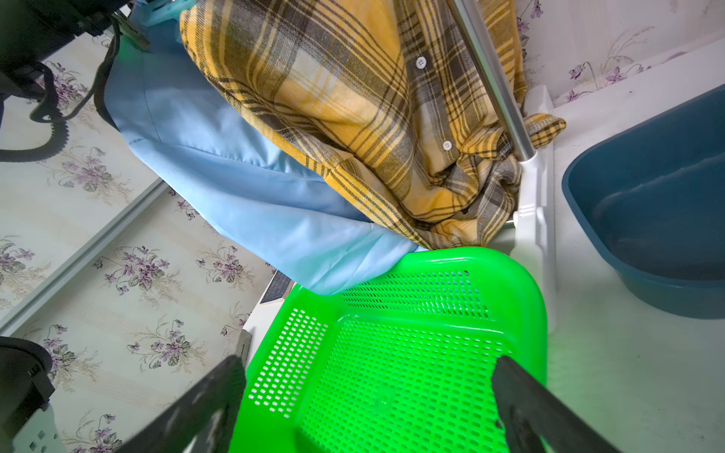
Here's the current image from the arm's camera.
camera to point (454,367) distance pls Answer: Around 272 mm.
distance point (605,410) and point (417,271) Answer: About 175 mm.
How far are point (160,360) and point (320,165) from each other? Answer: roughly 739 mm
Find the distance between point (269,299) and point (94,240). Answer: Around 413 mm.
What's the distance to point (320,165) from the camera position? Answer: Somewhere near 234 mm.
